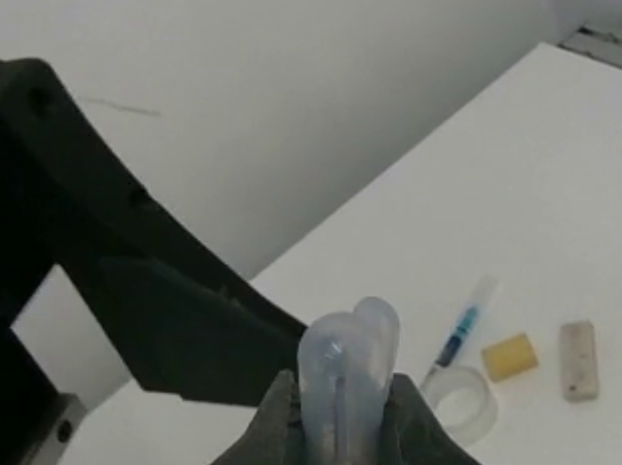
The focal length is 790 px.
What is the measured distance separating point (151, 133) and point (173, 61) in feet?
0.216

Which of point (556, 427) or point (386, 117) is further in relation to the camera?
point (386, 117)

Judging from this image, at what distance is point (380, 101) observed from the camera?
799mm

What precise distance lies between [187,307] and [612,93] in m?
0.550

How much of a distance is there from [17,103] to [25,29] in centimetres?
48.8

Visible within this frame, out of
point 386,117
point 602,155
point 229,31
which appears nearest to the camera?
point 602,155

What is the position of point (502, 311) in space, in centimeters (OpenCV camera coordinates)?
(13.5, 5.6, 54.7)

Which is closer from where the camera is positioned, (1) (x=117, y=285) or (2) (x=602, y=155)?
(1) (x=117, y=285)

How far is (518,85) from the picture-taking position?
717 mm

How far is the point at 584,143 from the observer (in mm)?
626

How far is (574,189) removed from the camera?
0.595 metres

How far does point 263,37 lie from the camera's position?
0.715 metres

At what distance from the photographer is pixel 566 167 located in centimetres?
61.4

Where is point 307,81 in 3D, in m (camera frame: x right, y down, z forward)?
(-0.002, -0.142, 0.753)

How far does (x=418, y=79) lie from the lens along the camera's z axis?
0.809m

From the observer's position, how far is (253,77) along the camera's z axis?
726 mm

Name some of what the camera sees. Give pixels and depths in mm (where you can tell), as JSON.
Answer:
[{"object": "grey-beige block", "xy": [576, 357], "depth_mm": 481}, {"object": "clear tape ring", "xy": [464, 403]}, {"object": "blue-and-white pen", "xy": [466, 325], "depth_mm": 549}, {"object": "yellow-beige block", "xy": [510, 357], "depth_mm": 504}]

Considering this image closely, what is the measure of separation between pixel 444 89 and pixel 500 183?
0.730ft
